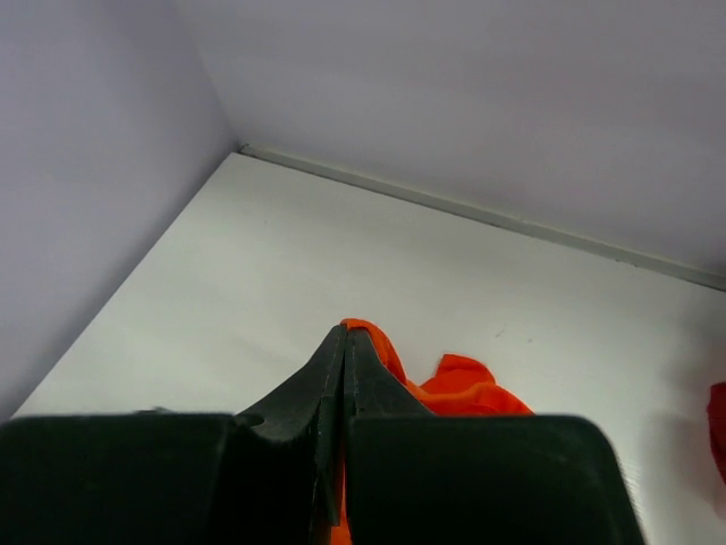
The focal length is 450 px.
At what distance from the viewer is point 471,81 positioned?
0.616m

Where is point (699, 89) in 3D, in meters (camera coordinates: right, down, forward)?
(0.372, -0.208, 0.494)

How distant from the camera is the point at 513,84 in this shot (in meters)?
0.592

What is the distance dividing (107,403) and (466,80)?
0.724 metres

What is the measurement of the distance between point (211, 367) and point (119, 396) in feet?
0.495

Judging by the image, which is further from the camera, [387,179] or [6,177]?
[387,179]

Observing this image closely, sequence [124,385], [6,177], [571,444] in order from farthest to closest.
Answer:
[124,385], [6,177], [571,444]

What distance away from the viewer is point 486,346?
2.181 ft

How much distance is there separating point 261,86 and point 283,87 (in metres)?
0.051

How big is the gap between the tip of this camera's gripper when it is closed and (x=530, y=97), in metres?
0.562

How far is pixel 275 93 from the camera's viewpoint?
0.815m

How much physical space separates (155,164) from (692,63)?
2.672 ft

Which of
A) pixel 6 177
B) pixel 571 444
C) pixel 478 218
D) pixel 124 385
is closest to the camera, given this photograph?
pixel 571 444

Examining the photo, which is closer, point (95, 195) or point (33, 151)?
point (33, 151)

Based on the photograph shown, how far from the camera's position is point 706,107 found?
50.6 centimetres

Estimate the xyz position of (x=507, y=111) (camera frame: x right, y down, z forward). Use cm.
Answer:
(20.1, -23.1, 63.0)

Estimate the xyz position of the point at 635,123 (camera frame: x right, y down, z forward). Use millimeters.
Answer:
(341, -192, 559)

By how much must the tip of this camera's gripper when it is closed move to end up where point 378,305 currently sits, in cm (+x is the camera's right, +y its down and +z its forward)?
(2.6, 2.9, 57.5)

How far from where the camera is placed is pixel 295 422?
0.073m

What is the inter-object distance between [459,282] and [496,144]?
0.220 meters

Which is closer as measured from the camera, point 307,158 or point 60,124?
point 60,124

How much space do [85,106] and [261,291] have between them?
0.389 metres

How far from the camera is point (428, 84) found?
25.70 inches

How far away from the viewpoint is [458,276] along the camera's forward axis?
732 mm

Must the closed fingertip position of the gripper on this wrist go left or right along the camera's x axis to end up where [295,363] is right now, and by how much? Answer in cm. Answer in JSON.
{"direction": "left", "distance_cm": 10.2}

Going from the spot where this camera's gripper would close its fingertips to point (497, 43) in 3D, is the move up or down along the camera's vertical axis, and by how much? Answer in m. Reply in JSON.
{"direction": "up", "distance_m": 0.309}

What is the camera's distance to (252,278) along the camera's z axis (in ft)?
2.575
